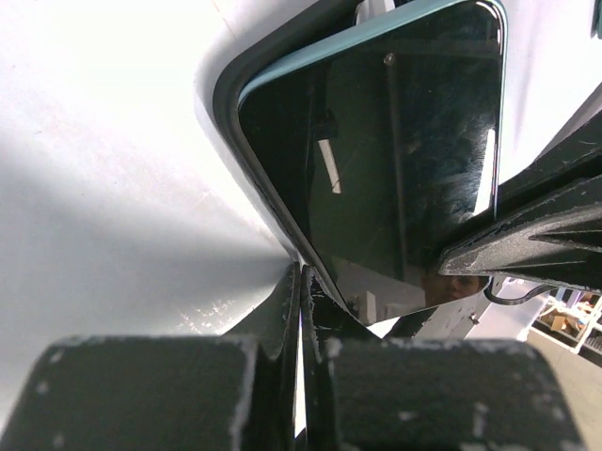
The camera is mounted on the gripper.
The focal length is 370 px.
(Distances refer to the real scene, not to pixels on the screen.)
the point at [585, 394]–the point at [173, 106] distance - 479.1 centimetres.
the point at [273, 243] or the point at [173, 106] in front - The point at [173, 106].
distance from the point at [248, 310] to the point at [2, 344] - 7.5 centimetres.
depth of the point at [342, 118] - 10.5 centimetres.
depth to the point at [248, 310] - 14.2 centimetres.
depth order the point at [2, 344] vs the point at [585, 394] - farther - The point at [585, 394].
